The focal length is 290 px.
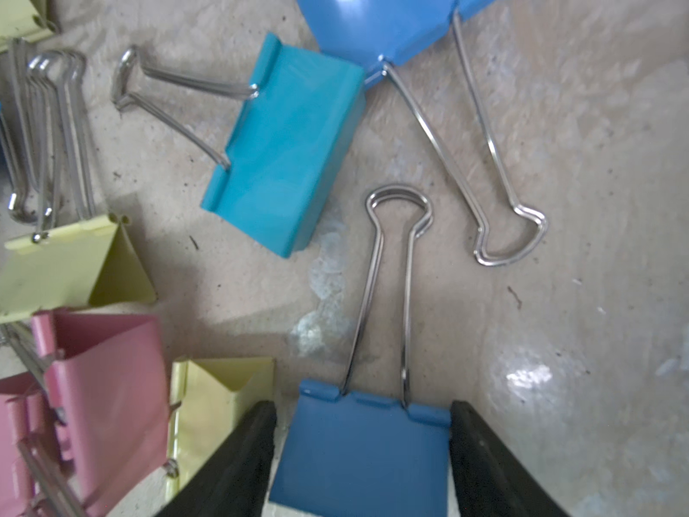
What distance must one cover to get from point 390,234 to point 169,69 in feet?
0.334

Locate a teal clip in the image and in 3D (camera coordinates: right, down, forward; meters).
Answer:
[283, 147], at (-0.017, -0.030, 0.084)

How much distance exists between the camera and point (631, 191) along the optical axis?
0.271 ft

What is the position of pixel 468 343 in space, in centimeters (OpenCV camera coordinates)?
(4.2, 2.7, 9.6)

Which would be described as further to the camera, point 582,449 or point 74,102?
point 74,102

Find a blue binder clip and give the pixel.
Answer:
[356, 451]

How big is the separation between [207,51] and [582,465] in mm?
186

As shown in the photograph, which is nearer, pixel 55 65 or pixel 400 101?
pixel 400 101

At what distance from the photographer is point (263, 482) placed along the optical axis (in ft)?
0.286

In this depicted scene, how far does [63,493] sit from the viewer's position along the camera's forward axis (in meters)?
0.089

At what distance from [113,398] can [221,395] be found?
0.028 m

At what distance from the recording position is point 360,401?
0.095 meters

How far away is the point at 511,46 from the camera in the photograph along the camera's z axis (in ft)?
0.287

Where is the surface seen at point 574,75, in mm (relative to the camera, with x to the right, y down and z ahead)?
(71, -52, 84)

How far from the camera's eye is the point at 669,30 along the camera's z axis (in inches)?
3.07

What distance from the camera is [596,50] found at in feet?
0.271

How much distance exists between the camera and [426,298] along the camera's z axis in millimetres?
98

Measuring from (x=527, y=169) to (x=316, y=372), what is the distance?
0.096 meters
